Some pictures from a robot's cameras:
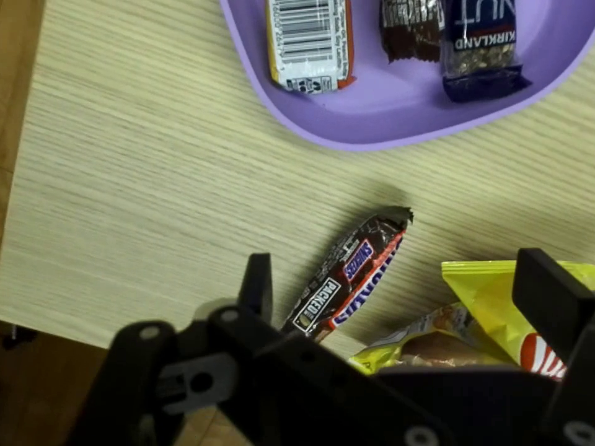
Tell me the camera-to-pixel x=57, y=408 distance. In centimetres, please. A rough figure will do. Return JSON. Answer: {"result_cm": 127}
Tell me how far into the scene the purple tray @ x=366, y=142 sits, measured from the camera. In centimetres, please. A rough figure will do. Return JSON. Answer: {"result_cm": 23}
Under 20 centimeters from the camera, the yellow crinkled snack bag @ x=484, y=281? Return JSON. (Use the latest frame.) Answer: {"result": false}
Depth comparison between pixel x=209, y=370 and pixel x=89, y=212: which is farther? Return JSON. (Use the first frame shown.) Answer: {"result": "pixel x=89, y=212"}
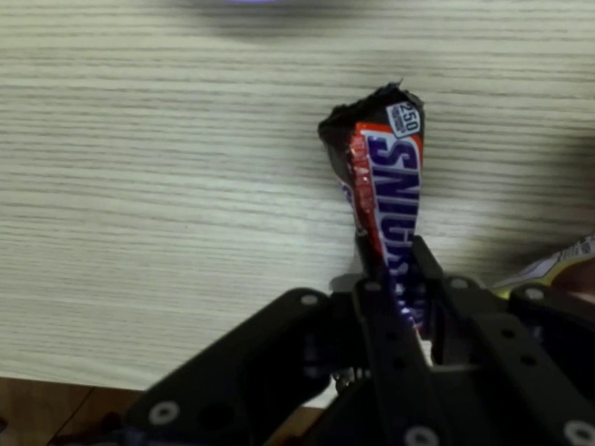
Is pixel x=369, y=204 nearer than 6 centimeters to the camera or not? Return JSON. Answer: {"result": false}
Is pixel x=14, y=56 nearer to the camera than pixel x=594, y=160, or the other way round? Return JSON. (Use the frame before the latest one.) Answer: {"result": "pixel x=594, y=160"}
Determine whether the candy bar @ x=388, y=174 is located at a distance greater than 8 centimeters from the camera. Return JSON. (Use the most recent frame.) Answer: {"result": true}
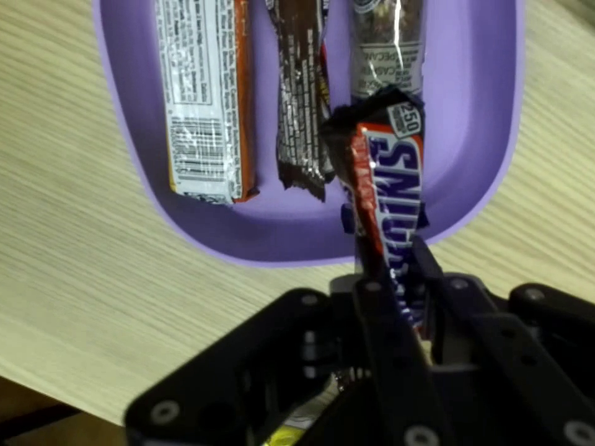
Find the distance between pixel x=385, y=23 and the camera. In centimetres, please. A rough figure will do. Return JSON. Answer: {"result_cm": 19}
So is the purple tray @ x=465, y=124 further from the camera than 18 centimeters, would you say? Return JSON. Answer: {"result": true}
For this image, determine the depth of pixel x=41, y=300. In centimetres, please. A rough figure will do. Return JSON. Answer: {"result_cm": 30}
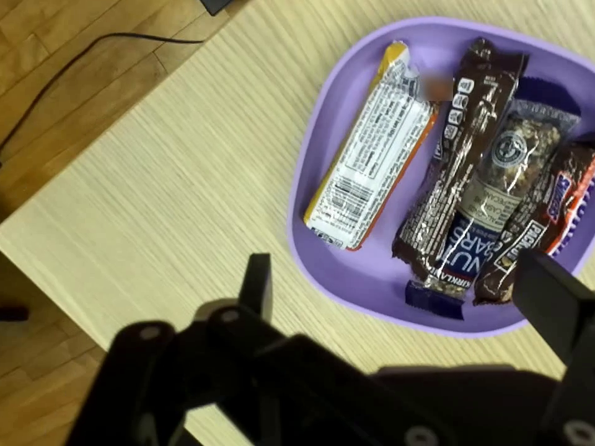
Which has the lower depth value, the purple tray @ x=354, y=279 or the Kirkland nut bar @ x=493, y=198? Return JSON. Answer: {"result": "Kirkland nut bar"}
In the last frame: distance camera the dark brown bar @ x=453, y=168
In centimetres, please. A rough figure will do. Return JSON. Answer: {"result_cm": 25}
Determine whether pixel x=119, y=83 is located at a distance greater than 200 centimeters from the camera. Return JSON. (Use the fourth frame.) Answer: {"result": false}
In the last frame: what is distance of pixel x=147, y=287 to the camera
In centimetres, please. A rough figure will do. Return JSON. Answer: {"result_cm": 35}
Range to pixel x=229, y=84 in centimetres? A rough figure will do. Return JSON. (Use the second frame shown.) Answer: {"result_cm": 18}
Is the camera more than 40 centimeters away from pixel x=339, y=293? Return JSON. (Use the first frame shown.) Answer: {"result": false}
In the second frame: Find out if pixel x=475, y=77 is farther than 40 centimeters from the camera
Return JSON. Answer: {"result": false}
